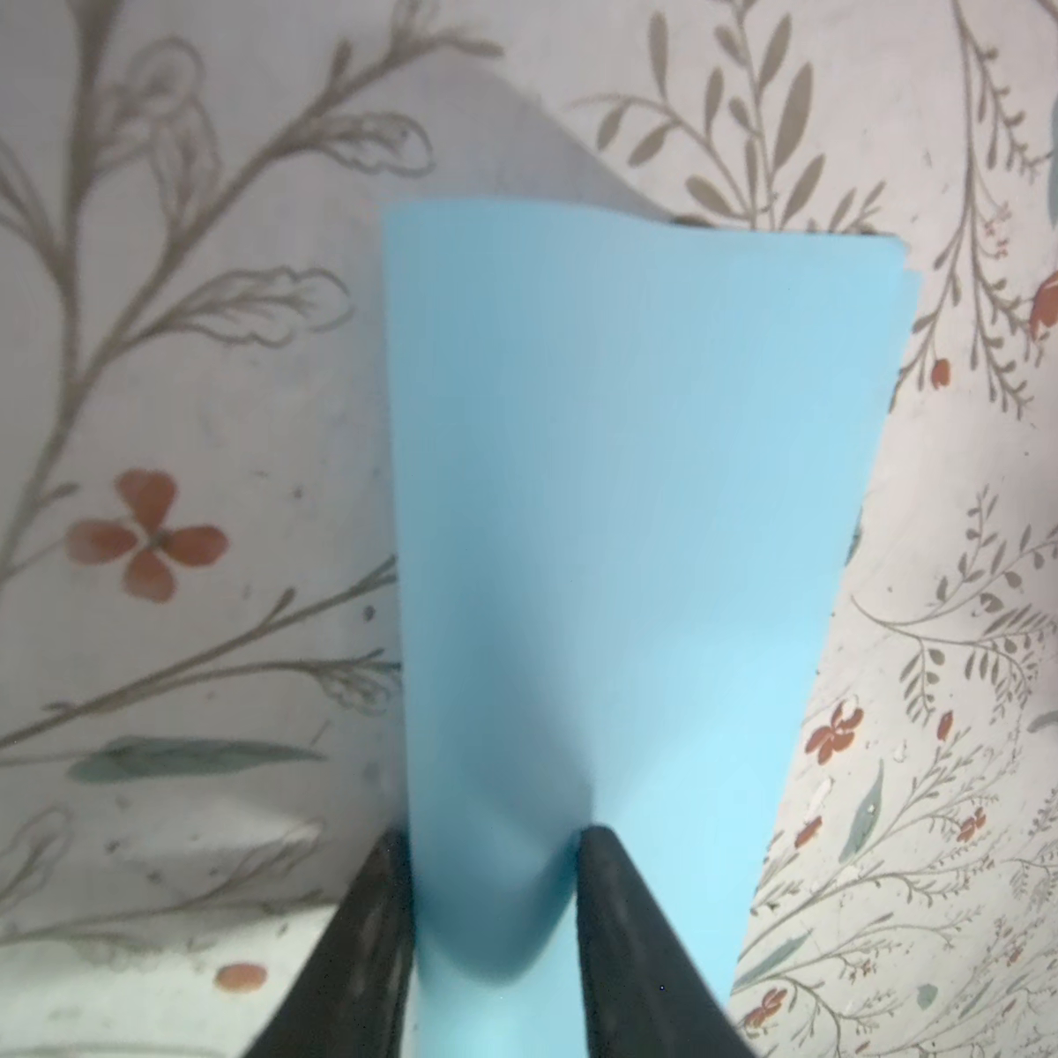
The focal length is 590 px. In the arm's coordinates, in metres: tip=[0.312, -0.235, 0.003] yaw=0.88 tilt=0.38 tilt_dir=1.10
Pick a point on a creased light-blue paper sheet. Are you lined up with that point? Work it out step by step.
Creased light-blue paper sheet: pixel (599, 696)
Going straight down, the gripper lands at: (477, 824)
Gap right in the picture: about 0.020 m
Gap up in the picture: about 0.021 m
Picture right, in the arm's axes = (cos(yaw), sin(yaw)) = (cos(0.88), sin(0.88)) = (0.637, 0.771)
Picture up, in the arm's axes = (-sin(yaw), cos(yaw)) = (-0.771, 0.637)
Move = gap right * picture right + gap up * picture up = 0.020 * (0.637, 0.771) + 0.021 * (-0.771, 0.637) = (-0.003, 0.029) m
Goal = tip + move = (0.312, -0.235) + (-0.003, 0.029) = (0.309, -0.206) m
Distance to move = sqrt((-0.003)^2 + 0.029^2) = 0.029 m
Lined up (within 0.02 m)? 0.029 >= 0.02, so no
